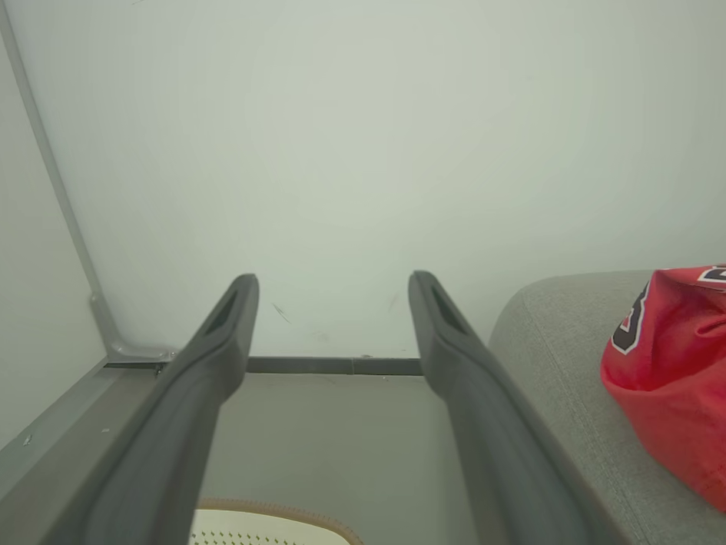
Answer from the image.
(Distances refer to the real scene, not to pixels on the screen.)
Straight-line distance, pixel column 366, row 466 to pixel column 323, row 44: 78.6 centimetres.
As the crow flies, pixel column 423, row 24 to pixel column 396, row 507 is 81.7 centimetres.
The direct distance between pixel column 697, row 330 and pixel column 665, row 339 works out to 2.6 centimetres.
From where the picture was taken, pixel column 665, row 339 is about 30.2 centimetres away.
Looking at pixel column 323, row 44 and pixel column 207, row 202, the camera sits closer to pixel column 323, row 44.
